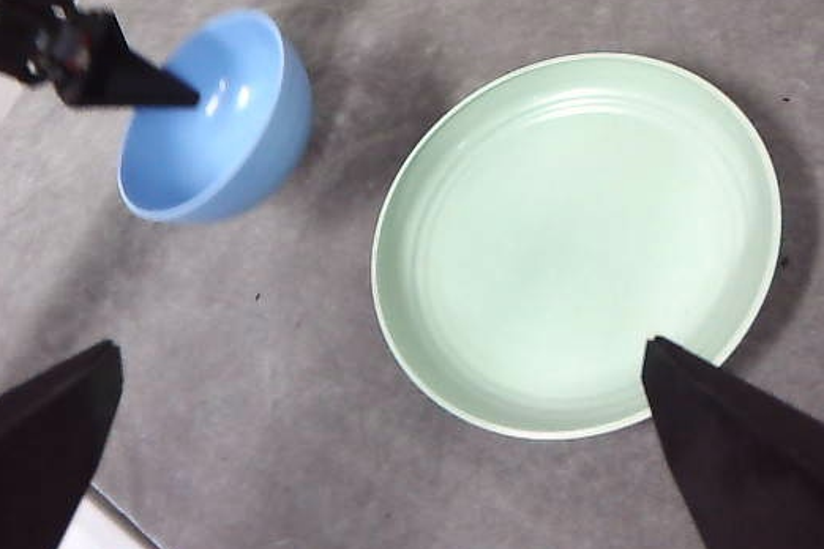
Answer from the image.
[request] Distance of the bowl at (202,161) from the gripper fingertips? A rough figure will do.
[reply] The distance separating the bowl at (202,161) from the fingertips is 37 centimetres.
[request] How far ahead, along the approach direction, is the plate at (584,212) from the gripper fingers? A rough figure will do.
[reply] Measured along the approach axis, the fingertips are short of the plate at (584,212) by 23 centimetres.
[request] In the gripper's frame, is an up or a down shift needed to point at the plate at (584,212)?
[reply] In the gripper frame, the vertical direction toward the plate at (584,212) is down.
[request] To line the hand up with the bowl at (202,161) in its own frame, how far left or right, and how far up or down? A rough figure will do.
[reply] In the end effector's frame, pointing the fingers straight at the bowl at (202,161) calls for a shift of 12 centimetres to the left and 8 centimetres down.
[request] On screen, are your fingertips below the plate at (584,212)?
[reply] Yes.
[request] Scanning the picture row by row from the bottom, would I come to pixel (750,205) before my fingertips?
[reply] No.
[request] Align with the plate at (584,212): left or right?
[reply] To line up with the plate at (584,212), the gripper must shift right.
